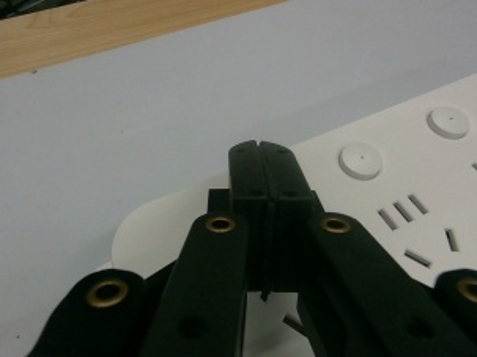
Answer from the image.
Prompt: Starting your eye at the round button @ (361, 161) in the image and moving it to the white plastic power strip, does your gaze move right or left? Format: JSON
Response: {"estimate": "right"}

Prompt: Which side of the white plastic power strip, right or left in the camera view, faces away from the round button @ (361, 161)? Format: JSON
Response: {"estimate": "right"}

